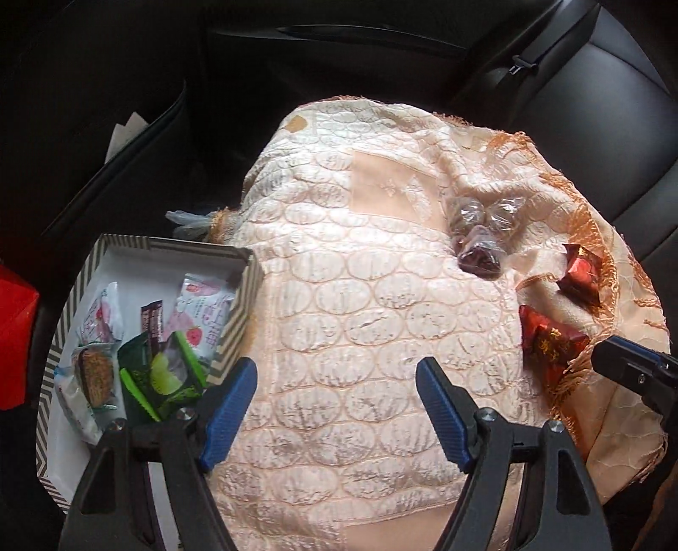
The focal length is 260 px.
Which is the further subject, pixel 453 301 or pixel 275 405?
pixel 453 301

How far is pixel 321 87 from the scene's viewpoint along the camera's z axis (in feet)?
1.506

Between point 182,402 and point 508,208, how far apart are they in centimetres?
37.0

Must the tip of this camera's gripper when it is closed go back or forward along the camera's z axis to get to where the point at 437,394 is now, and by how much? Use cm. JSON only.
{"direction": "back", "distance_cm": 4.2}

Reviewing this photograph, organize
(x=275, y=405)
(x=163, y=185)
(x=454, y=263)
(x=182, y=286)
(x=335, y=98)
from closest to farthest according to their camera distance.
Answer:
(x=275, y=405) < (x=182, y=286) < (x=454, y=263) < (x=163, y=185) < (x=335, y=98)

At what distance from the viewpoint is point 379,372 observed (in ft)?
0.573

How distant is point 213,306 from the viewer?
187mm

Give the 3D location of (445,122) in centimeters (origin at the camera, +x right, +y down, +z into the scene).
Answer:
(23.1, -35.2, 42.3)

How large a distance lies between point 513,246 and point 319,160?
25.9cm

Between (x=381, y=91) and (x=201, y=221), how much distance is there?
479mm

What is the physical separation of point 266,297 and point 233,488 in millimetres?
152

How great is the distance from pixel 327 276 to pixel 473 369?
5.45 inches

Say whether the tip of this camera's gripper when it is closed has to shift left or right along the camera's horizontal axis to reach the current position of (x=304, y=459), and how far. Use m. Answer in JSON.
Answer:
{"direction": "left", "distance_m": 0.020}

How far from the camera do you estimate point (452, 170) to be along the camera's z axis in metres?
0.318

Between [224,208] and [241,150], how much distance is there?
26.5cm

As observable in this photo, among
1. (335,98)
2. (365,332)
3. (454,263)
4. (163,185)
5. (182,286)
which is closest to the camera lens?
(365,332)

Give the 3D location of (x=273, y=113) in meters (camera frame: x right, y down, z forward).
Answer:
(-0.150, -0.435, 0.517)

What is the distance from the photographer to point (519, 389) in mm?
148

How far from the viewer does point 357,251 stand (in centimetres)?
22.5

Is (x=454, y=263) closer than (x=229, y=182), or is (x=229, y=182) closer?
(x=454, y=263)

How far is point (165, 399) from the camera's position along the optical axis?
0.453 feet

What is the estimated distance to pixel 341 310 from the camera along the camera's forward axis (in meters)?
0.198

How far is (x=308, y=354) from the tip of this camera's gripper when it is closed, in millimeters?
54

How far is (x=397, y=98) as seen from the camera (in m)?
0.464

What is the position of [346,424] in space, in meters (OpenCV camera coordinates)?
(0.008, 0.088, 0.156)

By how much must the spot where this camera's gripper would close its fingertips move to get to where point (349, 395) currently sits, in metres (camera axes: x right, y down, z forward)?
(0.010, 0.036, 0.035)

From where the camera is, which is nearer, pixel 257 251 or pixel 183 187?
pixel 257 251
